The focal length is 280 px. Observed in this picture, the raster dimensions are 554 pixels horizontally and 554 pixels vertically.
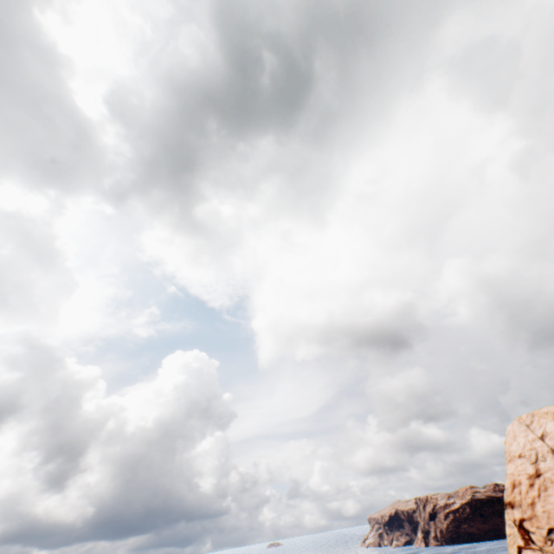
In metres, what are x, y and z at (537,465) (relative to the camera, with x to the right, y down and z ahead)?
(63.24, 45.62, 67.12)

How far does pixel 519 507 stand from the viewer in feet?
215

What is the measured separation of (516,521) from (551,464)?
1565cm

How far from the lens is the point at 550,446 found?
218 feet

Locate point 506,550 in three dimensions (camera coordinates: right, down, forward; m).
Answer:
(65.96, 78.63, 79.50)

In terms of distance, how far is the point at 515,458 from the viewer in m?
71.9

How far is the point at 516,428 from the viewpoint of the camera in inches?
2982

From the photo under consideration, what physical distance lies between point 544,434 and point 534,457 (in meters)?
6.30

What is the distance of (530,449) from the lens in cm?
6994

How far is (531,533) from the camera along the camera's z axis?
61750 millimetres

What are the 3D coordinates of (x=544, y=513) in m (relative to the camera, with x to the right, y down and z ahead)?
(59.69, 52.75, 61.72)

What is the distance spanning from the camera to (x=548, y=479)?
64.0 meters

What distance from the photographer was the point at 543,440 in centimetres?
6831

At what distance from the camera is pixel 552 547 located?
57.9 m
